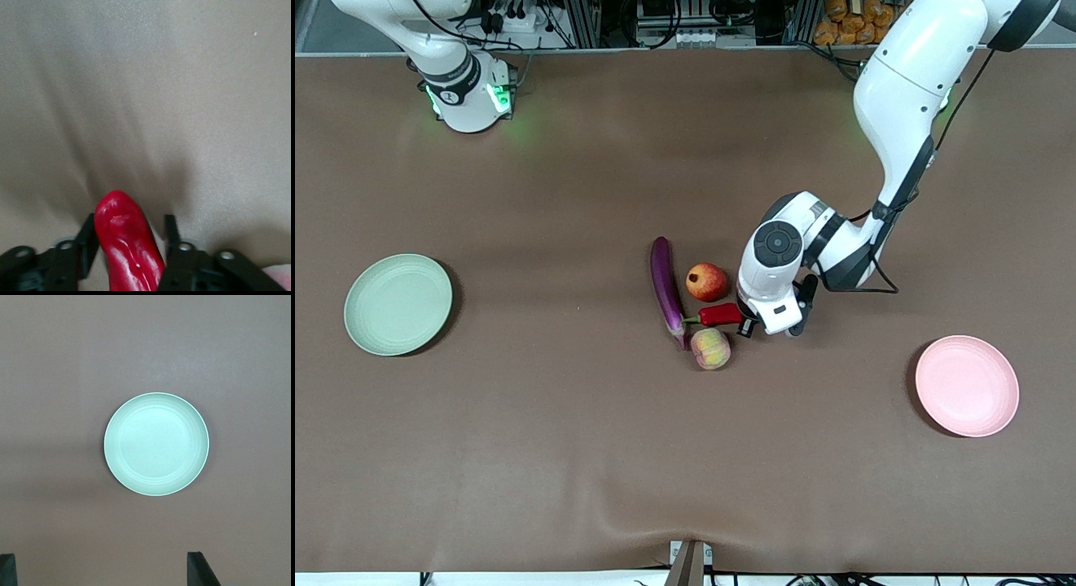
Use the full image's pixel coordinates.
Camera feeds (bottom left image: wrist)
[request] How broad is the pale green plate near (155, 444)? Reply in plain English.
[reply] The pale green plate near (155, 444) has a width of 22.4 cm.
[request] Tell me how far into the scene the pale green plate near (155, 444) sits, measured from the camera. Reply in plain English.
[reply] The camera's distance to the pale green plate near (155, 444) comes out to 63.4 cm.
